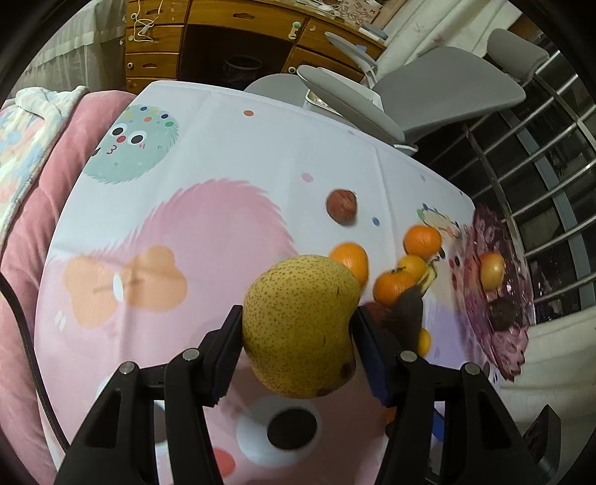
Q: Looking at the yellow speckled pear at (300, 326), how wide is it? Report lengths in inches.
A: 1.8 inches
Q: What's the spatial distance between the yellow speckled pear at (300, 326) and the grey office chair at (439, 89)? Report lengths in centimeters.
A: 64.2 centimeters
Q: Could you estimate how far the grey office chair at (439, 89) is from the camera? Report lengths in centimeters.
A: 38.4 centimeters
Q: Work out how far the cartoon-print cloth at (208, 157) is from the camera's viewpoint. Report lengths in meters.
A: 0.194 meters
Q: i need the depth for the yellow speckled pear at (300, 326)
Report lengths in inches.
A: 3.4 inches
